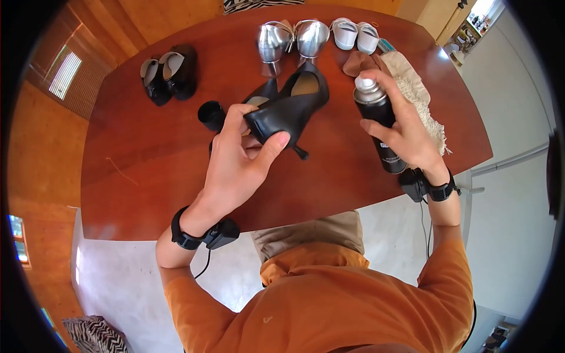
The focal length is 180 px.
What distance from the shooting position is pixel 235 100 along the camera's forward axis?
1.293 ft

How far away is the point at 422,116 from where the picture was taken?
14.07 inches

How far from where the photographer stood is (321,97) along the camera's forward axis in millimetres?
254

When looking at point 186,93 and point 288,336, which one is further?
point 186,93

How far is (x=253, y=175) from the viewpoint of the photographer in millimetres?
173

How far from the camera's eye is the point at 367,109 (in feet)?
0.670

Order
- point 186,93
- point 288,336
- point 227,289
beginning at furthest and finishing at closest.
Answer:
point 227,289, point 186,93, point 288,336

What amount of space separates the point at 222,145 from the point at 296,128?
0.093 m

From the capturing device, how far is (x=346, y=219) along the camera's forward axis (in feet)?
1.761

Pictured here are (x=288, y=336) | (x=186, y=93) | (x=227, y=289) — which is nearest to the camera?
(x=288, y=336)

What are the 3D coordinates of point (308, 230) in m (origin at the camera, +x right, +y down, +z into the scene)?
(0.072, 0.168, 0.530)

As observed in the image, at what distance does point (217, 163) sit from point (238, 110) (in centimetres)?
5.7

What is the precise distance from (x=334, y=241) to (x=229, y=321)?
405 millimetres

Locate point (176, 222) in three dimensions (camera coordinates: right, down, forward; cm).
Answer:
(-14.1, 6.3, 20.1)

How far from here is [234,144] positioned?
168 mm

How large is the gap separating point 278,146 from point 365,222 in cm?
104.1

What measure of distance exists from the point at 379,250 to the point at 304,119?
3.831 ft

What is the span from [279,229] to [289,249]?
71 millimetres

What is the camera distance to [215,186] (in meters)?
0.173

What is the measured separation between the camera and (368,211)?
1.032 metres

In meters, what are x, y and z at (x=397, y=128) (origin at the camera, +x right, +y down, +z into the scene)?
(0.139, -0.057, 0.187)

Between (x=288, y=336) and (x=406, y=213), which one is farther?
(x=406, y=213)
